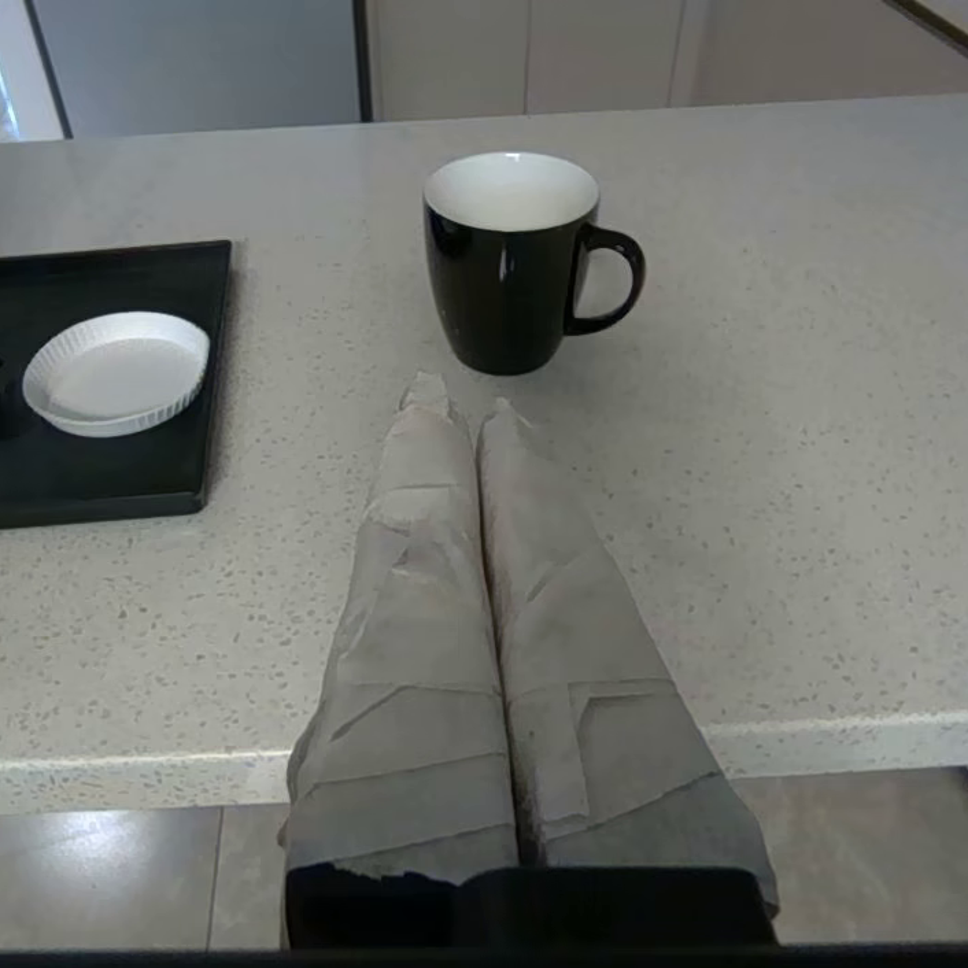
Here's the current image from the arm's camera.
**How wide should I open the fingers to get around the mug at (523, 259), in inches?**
3.7 in or so.

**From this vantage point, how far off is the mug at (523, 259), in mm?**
It's 425 mm away.

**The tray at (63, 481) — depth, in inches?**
It's 17.1 in away.

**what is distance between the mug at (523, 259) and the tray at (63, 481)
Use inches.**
They're about 9.7 in apart.

